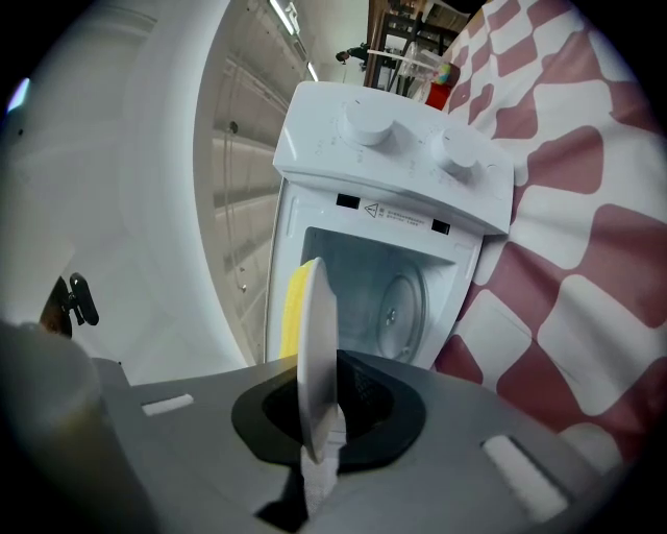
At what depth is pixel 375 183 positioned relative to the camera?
0.118 m

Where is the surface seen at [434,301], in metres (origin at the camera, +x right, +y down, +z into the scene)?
(0.142, 0.044, 0.199)

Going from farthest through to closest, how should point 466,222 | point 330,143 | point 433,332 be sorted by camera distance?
point 433,332 > point 466,222 > point 330,143

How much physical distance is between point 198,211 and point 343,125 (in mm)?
1465

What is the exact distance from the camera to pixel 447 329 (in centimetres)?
18.2

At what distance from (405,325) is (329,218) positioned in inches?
9.06

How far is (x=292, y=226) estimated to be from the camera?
0.155 meters

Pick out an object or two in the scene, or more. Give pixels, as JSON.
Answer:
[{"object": "corn", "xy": [294, 308]}, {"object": "plate", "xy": [316, 343]}]

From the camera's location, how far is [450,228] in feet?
0.489

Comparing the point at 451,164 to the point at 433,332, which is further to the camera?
the point at 433,332

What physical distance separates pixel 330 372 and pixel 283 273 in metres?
0.111

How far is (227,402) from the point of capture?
0.134 feet

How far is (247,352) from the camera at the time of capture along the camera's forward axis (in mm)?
2290

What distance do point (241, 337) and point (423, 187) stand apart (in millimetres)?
2653

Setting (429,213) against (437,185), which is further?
(429,213)

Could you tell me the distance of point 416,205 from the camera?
135 mm

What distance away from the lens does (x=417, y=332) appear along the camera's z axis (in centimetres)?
22.2

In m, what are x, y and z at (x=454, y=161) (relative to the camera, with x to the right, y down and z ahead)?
(0.098, -0.089, 0.093)
